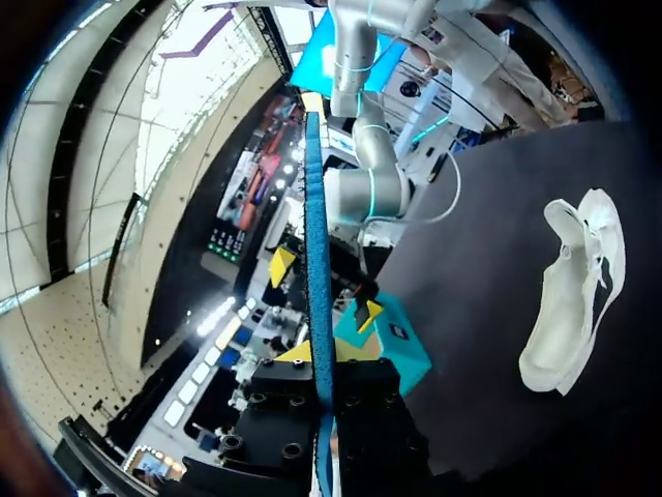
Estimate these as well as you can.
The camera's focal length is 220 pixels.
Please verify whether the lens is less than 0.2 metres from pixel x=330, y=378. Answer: Yes
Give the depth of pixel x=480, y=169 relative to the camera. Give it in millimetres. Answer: It's roughly 534 millimetres from the lens.
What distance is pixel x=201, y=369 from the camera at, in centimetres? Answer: Estimated at 477.9 centimetres.
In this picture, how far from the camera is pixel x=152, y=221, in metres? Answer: 3.925 metres.
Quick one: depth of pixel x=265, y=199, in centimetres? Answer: Approximately 585.7 centimetres.
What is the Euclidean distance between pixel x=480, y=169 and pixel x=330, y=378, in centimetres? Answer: Estimated: 73.7 centimetres.
